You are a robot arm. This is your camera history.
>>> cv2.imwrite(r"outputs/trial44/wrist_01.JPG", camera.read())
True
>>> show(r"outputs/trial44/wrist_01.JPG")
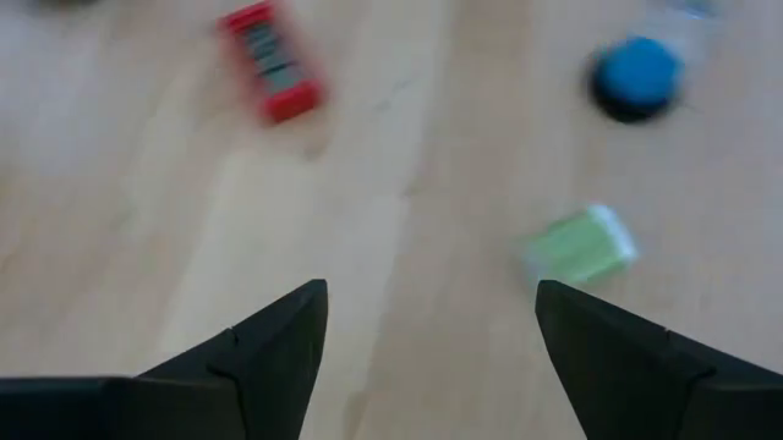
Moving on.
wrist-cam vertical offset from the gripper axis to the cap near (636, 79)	Up: 5.6 centimeters
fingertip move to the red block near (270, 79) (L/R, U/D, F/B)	Left: 7.3 centimeters; up: 5.6 centimeters; forward: 11.4 centimeters
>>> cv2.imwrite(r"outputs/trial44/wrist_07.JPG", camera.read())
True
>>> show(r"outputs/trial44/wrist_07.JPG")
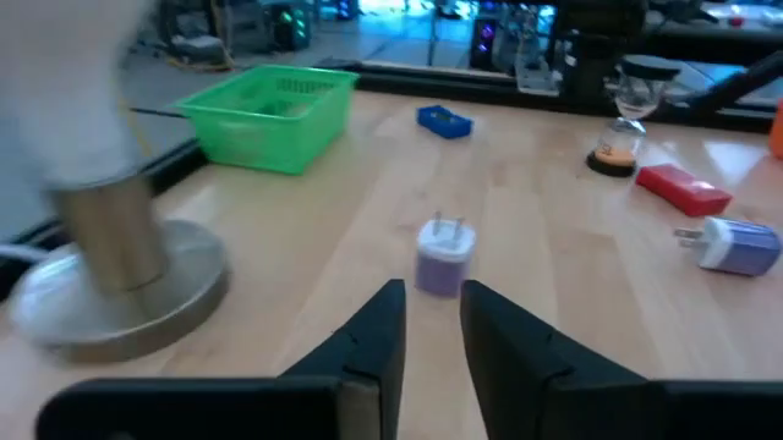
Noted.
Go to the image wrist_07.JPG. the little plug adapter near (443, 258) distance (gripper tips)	10.6 centimeters
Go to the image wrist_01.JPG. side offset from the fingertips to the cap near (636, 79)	Right: 10.7 centimeters
